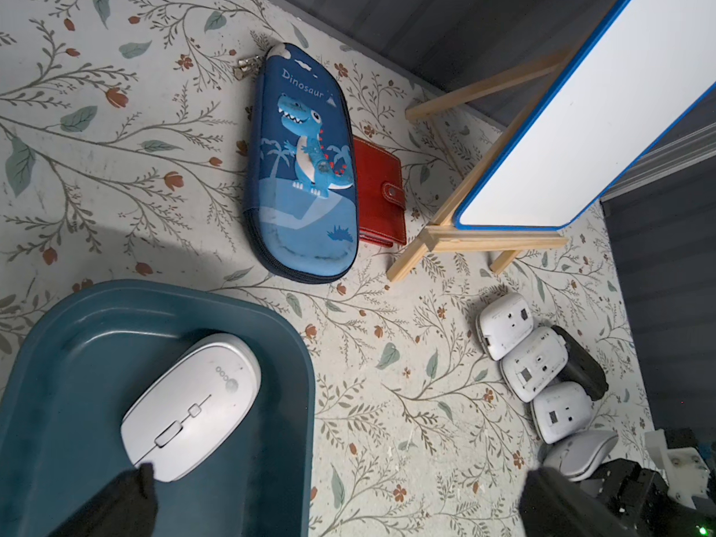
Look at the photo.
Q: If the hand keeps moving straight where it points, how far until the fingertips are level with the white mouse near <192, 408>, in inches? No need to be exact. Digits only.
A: 5
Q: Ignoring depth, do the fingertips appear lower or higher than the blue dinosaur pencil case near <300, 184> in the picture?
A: lower
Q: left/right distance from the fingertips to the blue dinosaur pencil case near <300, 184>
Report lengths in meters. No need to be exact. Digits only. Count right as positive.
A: -0.03
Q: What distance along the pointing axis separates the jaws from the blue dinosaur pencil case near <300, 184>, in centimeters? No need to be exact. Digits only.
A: 27
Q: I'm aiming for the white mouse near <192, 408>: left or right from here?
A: left
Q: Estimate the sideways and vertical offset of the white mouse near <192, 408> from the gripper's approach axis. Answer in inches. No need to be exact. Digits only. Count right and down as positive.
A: (-4, 4)
